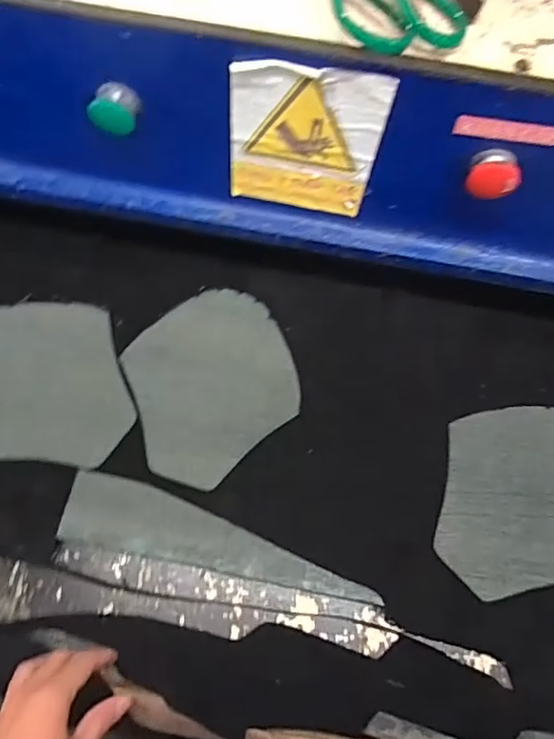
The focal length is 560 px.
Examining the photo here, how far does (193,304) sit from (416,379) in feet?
0.906

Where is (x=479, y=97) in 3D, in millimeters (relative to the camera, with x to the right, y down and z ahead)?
(151, -203, 408)

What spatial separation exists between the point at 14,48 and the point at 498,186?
1.366ft

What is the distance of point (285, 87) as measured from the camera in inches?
16.87

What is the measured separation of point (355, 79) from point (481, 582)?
482 millimetres

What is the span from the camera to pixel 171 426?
60.8 centimetres

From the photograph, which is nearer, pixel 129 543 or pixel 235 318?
pixel 129 543

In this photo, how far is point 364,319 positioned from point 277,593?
12.61 inches

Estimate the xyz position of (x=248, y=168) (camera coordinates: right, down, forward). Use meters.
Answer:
(-0.028, -0.193, 0.525)

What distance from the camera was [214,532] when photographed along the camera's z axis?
0.583 meters

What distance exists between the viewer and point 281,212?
1.863 feet

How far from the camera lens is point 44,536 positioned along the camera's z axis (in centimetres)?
57.9

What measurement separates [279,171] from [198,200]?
0.312 ft

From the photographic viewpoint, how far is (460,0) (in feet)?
1.400

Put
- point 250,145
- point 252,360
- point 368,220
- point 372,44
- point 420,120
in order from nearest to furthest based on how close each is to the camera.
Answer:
point 372,44 < point 420,120 < point 250,145 < point 368,220 < point 252,360

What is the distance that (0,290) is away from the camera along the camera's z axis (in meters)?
0.638

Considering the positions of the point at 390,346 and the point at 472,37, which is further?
the point at 390,346

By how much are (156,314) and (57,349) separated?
0.118m

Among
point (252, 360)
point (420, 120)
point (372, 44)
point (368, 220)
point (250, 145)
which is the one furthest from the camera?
point (252, 360)

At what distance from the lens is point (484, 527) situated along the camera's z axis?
1.952ft

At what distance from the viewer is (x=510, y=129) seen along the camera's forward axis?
43.2 centimetres

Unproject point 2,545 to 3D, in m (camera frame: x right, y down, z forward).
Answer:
(-0.281, 0.179, 0.582)

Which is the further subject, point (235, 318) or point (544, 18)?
point (235, 318)
